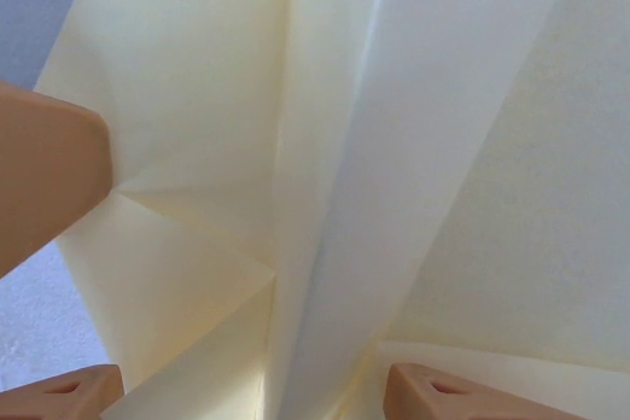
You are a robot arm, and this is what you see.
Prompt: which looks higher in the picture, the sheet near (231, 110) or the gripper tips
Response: the sheet near (231, 110)

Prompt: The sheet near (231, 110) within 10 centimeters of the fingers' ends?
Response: yes

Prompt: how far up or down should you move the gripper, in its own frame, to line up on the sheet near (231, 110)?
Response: 4.4 centimeters up

